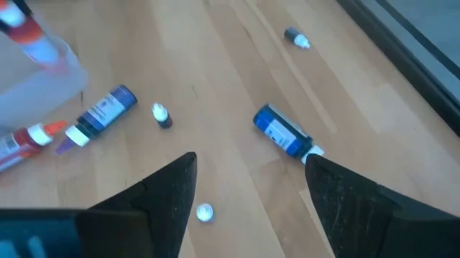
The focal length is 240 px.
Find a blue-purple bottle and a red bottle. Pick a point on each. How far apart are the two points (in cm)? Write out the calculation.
Blue-purple bottle: at (112, 106), depth ≈ 31.1 cm
Red bottle: at (23, 143), depth ≈ 28.9 cm
Gap across the image ≈ 11.2 cm
Depth gap = 31.1 - 28.9 = 2.2 cm
Distance = √(gap across the image² + depth gap²) = √(11.2² + 2.2²) = 11.4 cm
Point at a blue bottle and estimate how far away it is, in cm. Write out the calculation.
Location: (284, 132)
Opposite edges: (279, 145), (296, 125)
Span in the image = √((296 - 279)² + (145 - 125)²) = 26 px
Physical span ≈ 3.3 cm
Distance from the camera = focal length · physical span / span in the image = 240 · 3.3 / 26 = 30.5 cm
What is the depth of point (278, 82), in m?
0.363
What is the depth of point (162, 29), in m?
0.418
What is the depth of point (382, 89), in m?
0.353
